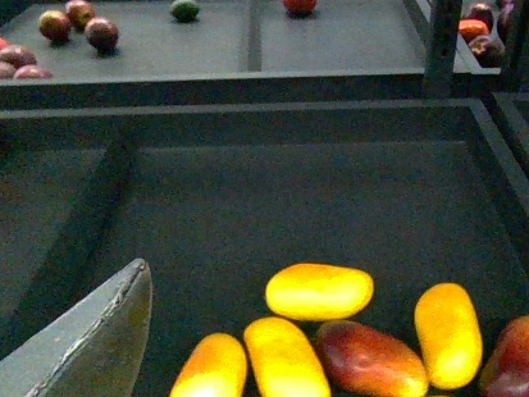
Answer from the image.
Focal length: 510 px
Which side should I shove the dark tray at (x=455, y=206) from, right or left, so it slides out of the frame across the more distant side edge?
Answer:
right
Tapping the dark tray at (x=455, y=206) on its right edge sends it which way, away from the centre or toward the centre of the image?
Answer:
toward the centre
